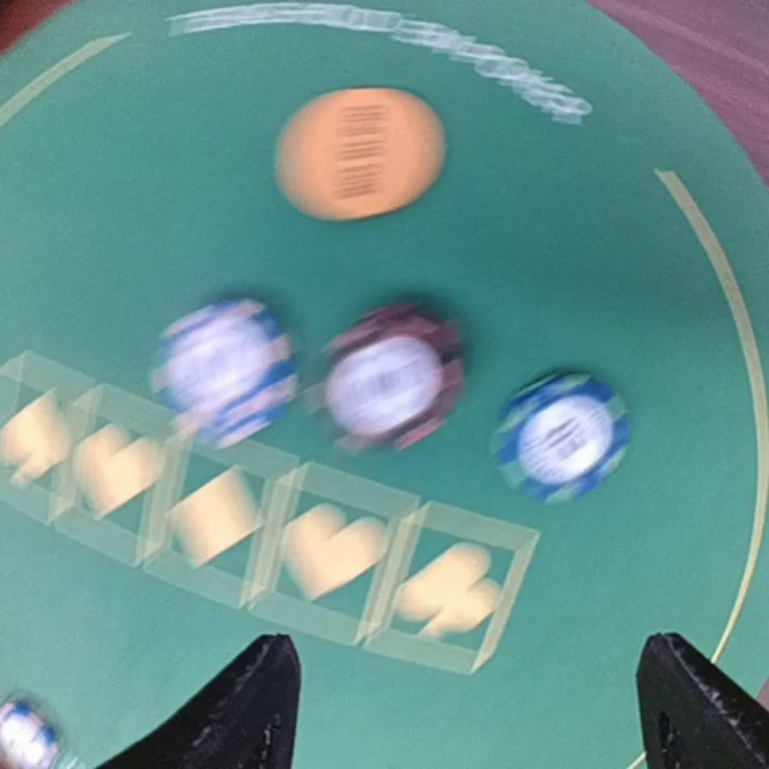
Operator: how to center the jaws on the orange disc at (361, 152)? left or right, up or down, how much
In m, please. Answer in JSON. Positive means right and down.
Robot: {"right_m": -0.038, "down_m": -0.089}
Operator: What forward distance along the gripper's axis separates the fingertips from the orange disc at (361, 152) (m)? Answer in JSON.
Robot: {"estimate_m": 0.138}
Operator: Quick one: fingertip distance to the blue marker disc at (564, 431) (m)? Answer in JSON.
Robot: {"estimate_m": 0.106}
